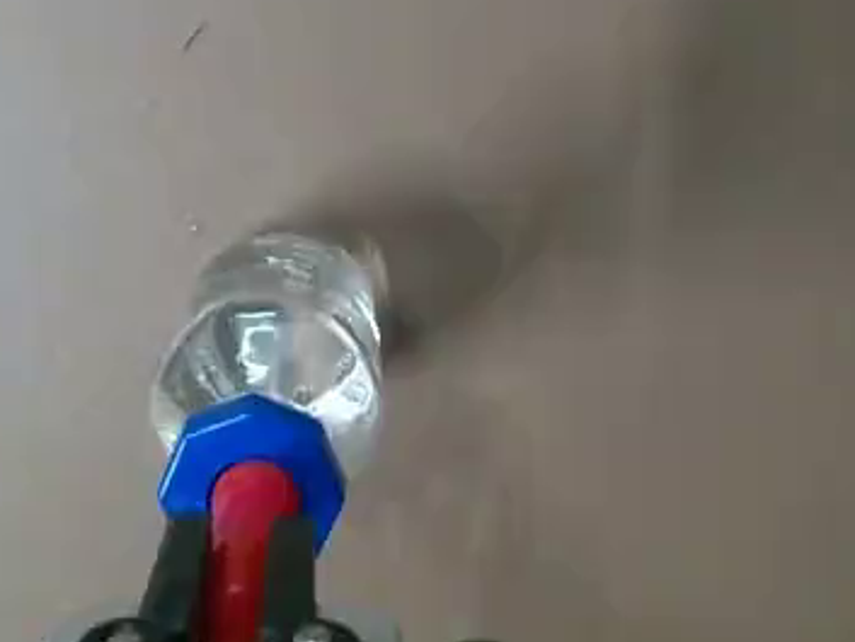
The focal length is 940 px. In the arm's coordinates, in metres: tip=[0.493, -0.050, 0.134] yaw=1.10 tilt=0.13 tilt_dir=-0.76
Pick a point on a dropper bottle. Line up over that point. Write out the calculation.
Dropper bottle: pixel (267, 354)
Going straight down, the gripper lands at: (251, 523)
Error right in the picture ≈ 0.000 m
Error up in the picture ≈ 0.013 m
Picture right, in the arm's axes = (cos(yaw), sin(yaw)) = (cos(1.10), sin(1.10)) = (0.454, 0.891)
Picture up, in the arm's axes = (-sin(yaw), cos(yaw)) = (-0.891, 0.454)
Move = error right × picture right + error up × picture up = 0.000 × (0.454, 0.891) + 0.013 × (-0.891, 0.454) = (-0.012, 0.006) m
Target = tip + move = (0.493, -0.050) + (-0.012, 0.006) = (0.481, -0.044) m
Distance to move = √((-0.012)² + 0.006²) = 0.013 m
Lined up before moving (within 0.02 m)? 0.013 < 0.02, so yes
